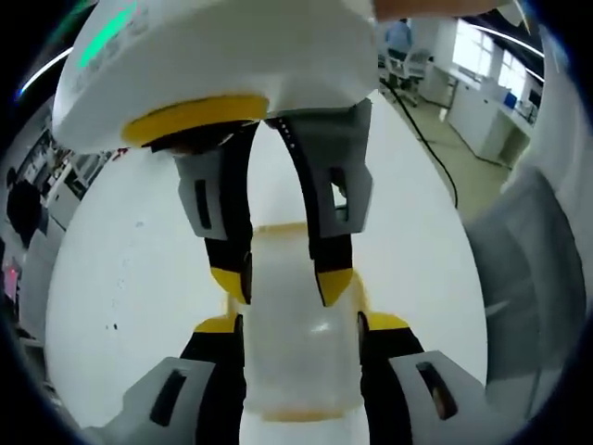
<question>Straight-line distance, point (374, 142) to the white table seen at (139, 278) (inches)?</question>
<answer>20.8 in.</answer>
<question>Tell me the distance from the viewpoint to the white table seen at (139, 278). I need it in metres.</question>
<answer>0.235 m.</answer>
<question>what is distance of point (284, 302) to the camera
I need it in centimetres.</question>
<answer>21.8 cm.</answer>
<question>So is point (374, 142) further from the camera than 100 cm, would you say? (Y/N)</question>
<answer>N.</answer>
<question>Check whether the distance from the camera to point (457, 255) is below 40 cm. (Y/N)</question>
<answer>Y.</answer>
